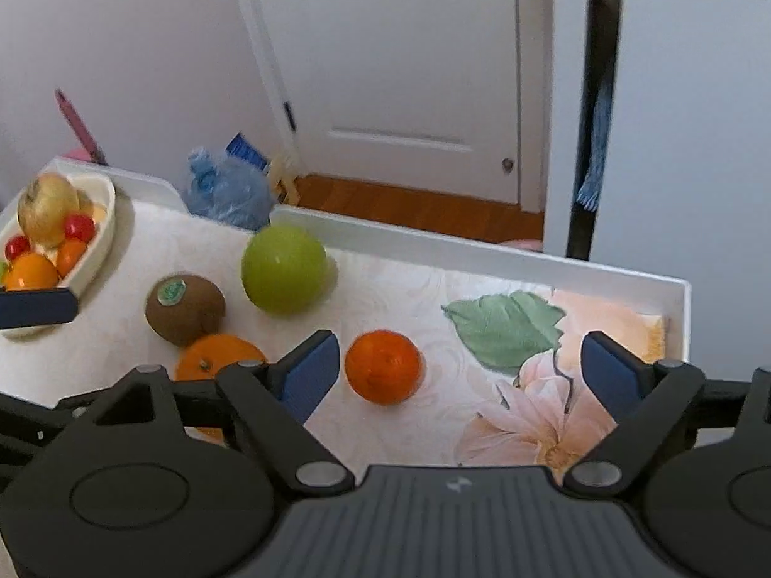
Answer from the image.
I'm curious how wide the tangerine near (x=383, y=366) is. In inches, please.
1.6 inches

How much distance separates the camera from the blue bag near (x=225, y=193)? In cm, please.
97.6 centimetres

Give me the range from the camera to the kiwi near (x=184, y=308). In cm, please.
25.0 centimetres

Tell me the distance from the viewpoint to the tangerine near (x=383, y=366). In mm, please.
225 millimetres

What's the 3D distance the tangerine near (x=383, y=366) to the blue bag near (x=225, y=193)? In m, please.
0.908 metres

